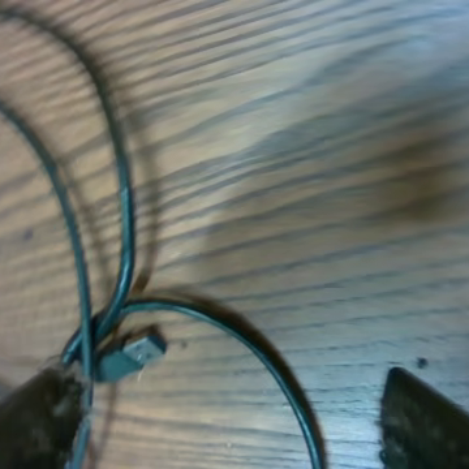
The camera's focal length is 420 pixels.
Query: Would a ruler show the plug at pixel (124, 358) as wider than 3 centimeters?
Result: No
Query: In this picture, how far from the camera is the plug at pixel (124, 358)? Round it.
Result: The camera is 18 centimeters from the plug at pixel (124, 358).
